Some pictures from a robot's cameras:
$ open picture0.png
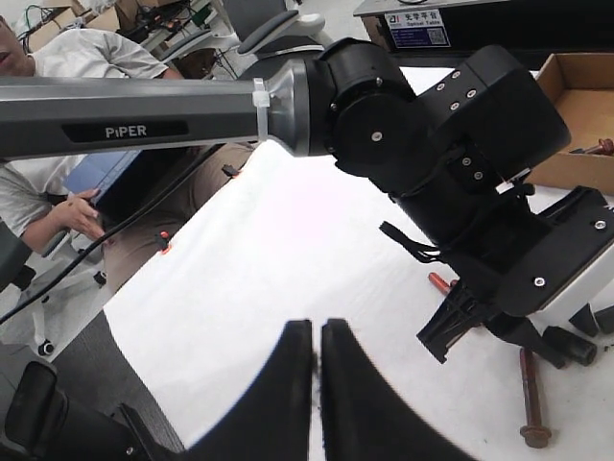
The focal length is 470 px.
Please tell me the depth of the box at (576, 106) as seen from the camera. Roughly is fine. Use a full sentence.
The box at (576, 106) appears at a camera distance of 0.53 m.
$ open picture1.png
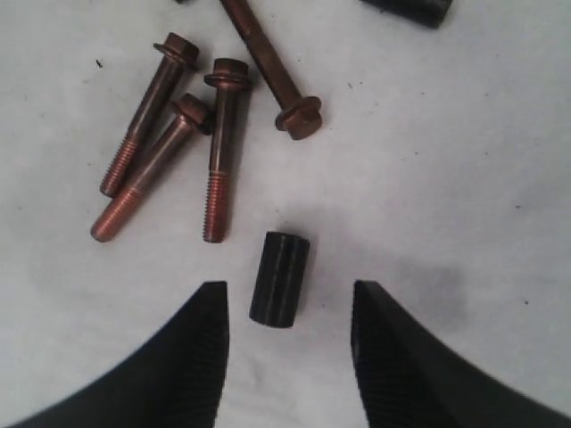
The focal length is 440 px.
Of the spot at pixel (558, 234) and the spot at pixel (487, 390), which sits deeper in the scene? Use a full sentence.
Between the spot at pixel (558, 234) and the spot at pixel (487, 390), the one lying at greater depth is the spot at pixel (558, 234).
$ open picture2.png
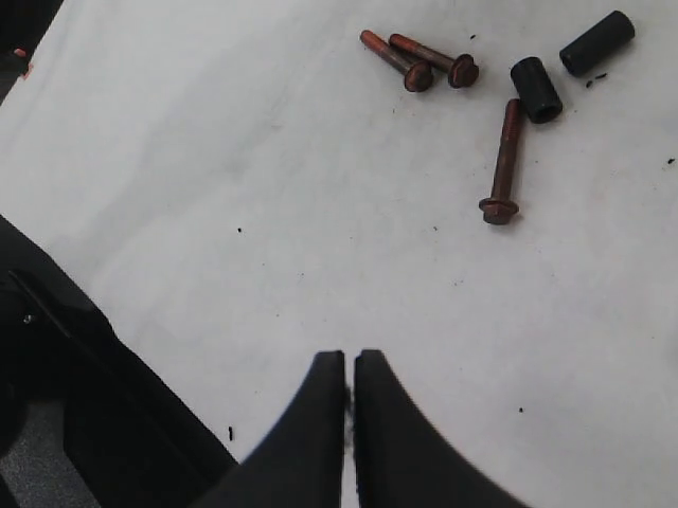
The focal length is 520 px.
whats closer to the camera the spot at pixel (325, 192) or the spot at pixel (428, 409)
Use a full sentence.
When the spot at pixel (325, 192) and the spot at pixel (428, 409) are compared by distance to the camera, the closer is the spot at pixel (428, 409).
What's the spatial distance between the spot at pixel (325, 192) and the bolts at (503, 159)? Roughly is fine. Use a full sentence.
The bolts at (503, 159) lie at a distance from the spot at pixel (325, 192) of about 0.12 m.
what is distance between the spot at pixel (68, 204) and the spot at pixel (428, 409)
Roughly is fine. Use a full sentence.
A straight line from the spot at pixel (68, 204) to the spot at pixel (428, 409) would be 0.40 m long.
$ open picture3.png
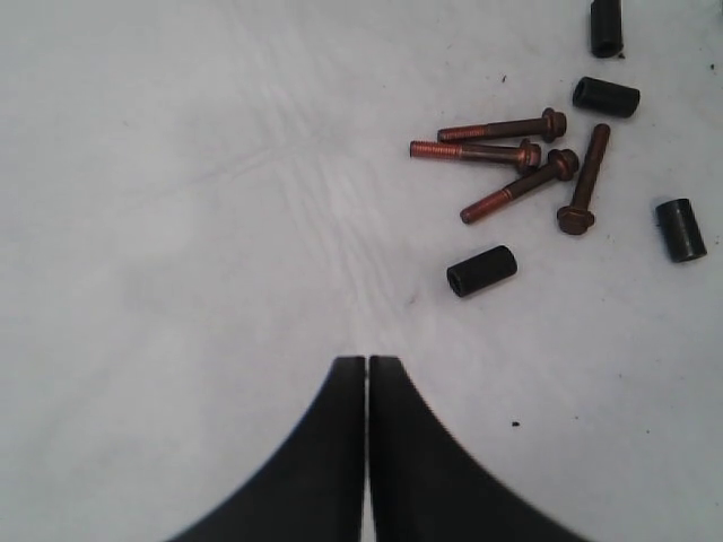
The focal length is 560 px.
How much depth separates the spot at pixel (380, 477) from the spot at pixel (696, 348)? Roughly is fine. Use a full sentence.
The distance from the camera to the spot at pixel (696, 348) exceeds that to the spot at pixel (380, 477) by 0.21 m.
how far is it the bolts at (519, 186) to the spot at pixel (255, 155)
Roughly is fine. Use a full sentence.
The spot at pixel (255, 155) lies at a distance from the bolts at (519, 186) of about 0.15 m.
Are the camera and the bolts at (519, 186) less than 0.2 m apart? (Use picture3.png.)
No
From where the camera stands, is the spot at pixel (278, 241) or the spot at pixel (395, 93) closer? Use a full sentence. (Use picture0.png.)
Comparing the spot at pixel (278, 241) and the spot at pixel (395, 93), the smaller distance from the camera belongs to the spot at pixel (395, 93).
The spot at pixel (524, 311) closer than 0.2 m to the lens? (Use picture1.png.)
Yes
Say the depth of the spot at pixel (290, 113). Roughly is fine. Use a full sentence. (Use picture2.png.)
Seen from the camera, the spot at pixel (290, 113) lies at a depth of 0.39 m.
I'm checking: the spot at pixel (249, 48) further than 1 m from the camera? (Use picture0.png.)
Yes
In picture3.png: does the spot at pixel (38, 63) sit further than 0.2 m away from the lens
Yes
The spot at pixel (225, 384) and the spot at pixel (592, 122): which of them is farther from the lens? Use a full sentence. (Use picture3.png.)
Between the spot at pixel (592, 122) and the spot at pixel (225, 384), the one that lies farther from the camera is the spot at pixel (592, 122).
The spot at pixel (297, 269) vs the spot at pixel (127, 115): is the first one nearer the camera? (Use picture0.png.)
No
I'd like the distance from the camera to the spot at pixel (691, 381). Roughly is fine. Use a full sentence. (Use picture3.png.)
The z-distance from the camera to the spot at pixel (691, 381) is 0.30 m.
